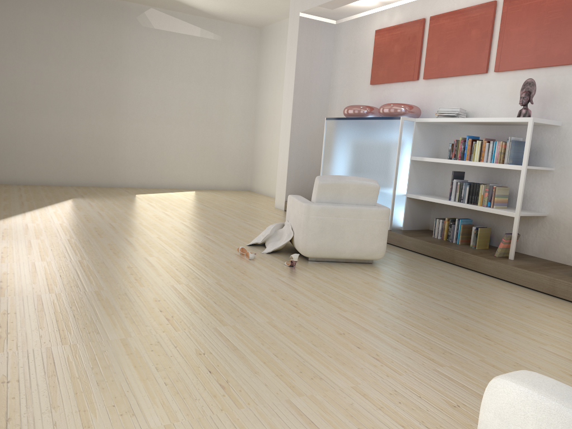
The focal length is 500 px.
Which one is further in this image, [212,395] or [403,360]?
[403,360]

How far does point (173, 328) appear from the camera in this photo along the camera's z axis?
2.92 m

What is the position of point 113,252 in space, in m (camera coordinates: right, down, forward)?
(-1.61, 0.35, 4.63)

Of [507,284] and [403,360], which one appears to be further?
[507,284]

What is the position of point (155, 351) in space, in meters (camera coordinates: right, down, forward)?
(-0.68, 0.71, 2.59)

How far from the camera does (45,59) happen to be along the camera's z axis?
29.6 ft

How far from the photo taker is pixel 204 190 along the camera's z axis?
1066cm

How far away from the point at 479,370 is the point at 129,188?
8.50 meters

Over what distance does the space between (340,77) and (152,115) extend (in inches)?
161

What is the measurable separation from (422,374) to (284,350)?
0.74 m

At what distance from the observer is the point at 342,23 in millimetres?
8188

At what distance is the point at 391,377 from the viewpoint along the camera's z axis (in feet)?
8.22

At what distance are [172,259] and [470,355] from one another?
8.90ft

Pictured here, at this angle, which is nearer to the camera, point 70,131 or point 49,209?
point 49,209

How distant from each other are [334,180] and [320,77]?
4.11 metres

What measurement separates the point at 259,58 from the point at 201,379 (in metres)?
9.59

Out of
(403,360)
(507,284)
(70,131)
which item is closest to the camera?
(403,360)

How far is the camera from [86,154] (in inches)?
378

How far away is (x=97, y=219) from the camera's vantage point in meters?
6.27

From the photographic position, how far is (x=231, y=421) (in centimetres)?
200

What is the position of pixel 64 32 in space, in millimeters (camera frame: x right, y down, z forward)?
(-4063, -3329, 9101)

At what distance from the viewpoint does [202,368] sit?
2445 millimetres

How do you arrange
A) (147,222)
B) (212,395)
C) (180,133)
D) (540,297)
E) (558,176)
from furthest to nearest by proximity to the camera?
(180,133) → (147,222) → (558,176) → (540,297) → (212,395)
